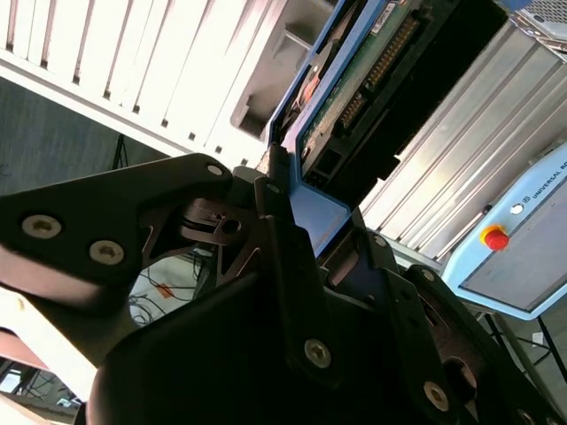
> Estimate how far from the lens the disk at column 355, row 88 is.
Approximately 4.7 inches.
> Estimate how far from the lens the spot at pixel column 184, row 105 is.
Approximately 18.1 inches.
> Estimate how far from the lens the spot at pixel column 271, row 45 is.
Approximately 16.2 inches.
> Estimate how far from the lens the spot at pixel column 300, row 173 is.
Approximately 5.3 inches.
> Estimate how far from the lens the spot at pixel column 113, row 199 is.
Approximately 3.2 inches.
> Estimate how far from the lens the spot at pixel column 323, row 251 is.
Approximately 5.5 inches.
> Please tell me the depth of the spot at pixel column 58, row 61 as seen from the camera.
I'd estimate 17.0 inches.
